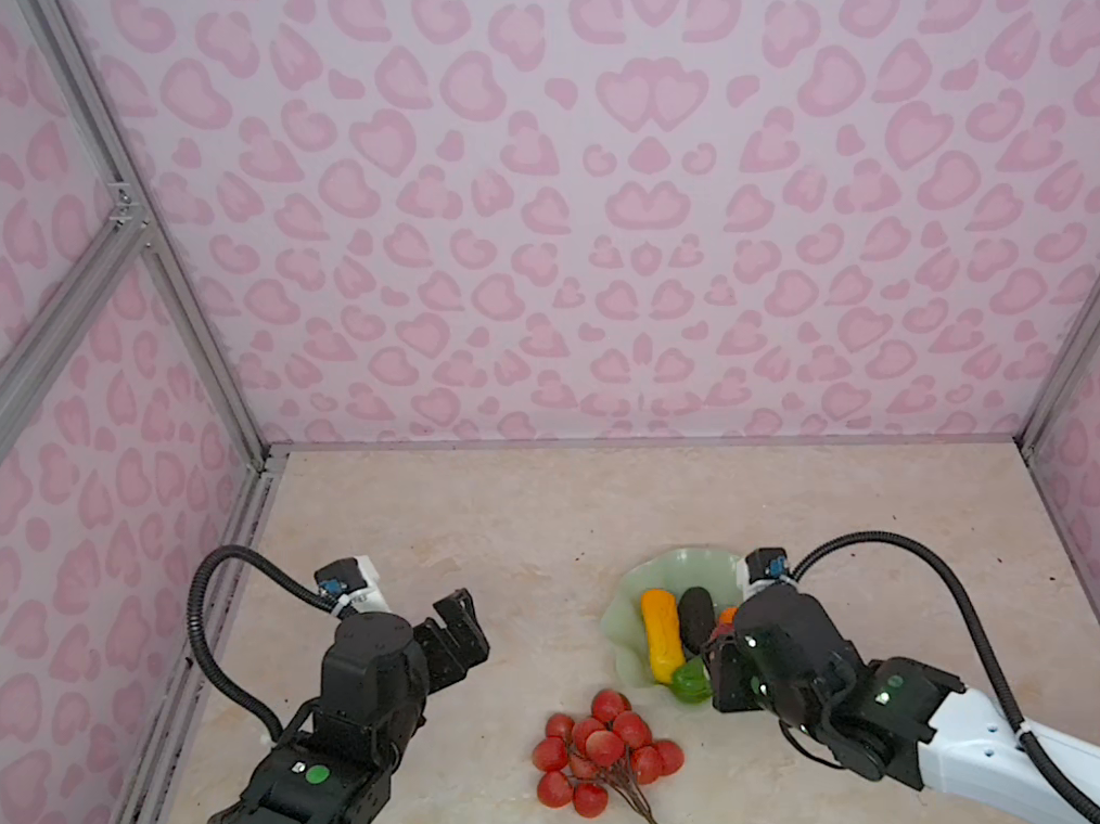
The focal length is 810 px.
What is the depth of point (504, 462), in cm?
122.7
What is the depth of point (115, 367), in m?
0.943
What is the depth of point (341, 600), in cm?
65.9
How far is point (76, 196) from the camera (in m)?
0.879
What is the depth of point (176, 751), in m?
0.948
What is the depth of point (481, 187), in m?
0.967
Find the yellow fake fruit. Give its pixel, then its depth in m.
(666, 647), 0.959 m
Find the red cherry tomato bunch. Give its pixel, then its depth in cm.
(578, 762), 87.8 cm
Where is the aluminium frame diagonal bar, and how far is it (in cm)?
(122, 228), 91.4 cm
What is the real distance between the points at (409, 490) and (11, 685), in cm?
54.5
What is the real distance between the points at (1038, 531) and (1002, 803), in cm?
71.5
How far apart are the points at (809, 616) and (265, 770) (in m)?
0.406
